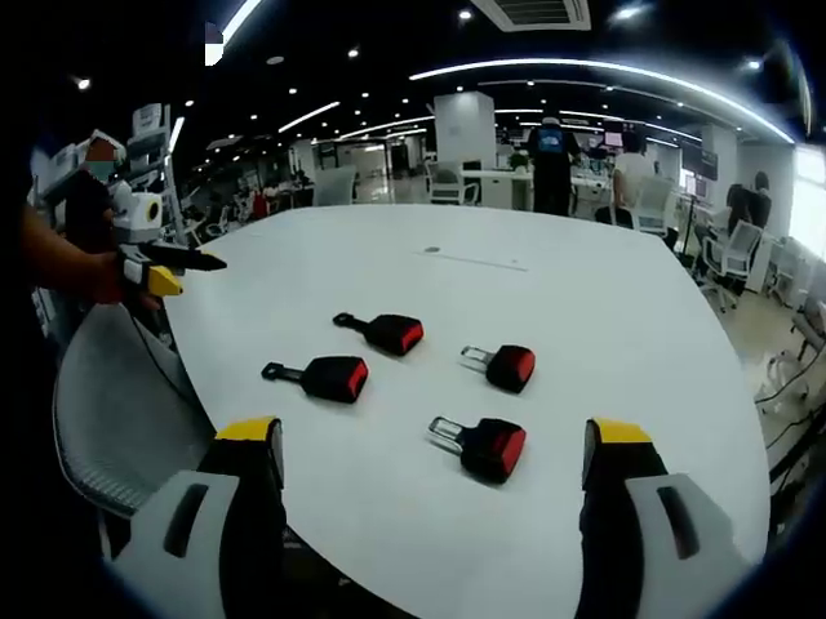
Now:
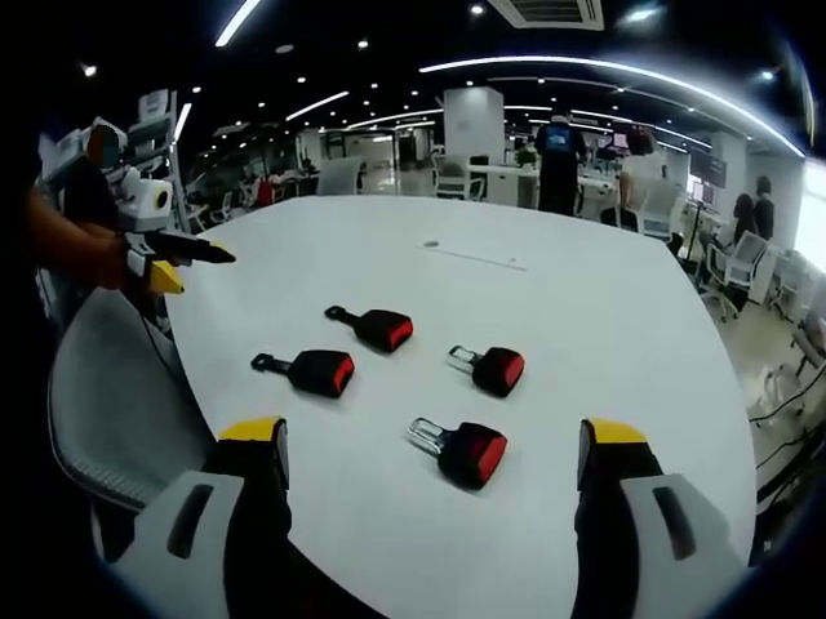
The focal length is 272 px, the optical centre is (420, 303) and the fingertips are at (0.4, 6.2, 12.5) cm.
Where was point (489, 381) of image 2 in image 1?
[503, 378]
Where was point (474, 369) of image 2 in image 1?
[487, 367]
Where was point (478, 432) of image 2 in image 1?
[498, 427]
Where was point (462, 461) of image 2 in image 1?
[485, 456]
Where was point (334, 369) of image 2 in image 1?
[349, 374]
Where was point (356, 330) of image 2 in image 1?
[366, 336]
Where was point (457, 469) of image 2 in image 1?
[480, 464]
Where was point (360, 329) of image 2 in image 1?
[370, 334]
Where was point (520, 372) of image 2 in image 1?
[532, 367]
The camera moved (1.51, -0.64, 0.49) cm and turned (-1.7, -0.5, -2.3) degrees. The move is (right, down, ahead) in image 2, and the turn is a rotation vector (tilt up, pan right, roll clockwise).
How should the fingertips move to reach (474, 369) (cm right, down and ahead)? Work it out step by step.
Match in image 1: (487, 367)
Lens distortion: small
Without the rotation = (487, 367) rotated by (1.7, 0.5, 2.3) degrees = (487, 361)
Shift in x = 487 − 474 = 13 px
Pixels from centre = 487 − 420 = 67 px
Depth = (focal length × move right − pixels from centre × move ahead) / shift = (272 × 1.51 − 67 × 0.49) / 13 = (410.72 − 32.83) / 13 = 377.89 / 13 = 29.1 cm
Right of the camera ≈ 6.0 cm
Down from the camera ≈ 7.3 cm
Offset = (right, down, depth) − fingertips = (6.0, 7.3, 29.1) − (0.4, 6.2, 12.5) = (5.6, 1.1, 16.6) cm
Is that point where the fingertips would close? no
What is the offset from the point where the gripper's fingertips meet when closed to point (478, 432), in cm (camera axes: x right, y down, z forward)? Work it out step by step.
Match in image 1: (498, 427)
Lens distortion: too large to triangulate
Depth by eye ≈ 21.0 cm
Right of the camera ≈ 4.9 cm
Down from the camera ≈ 11.1 cm
Offset = (right, down, depth) − fingertips = (4.9, 11.1, 21.0) − (0.4, 6.2, 12.5) = (4.5, 4.9, 8.5) cm
Is that point where the fingertips would close? no
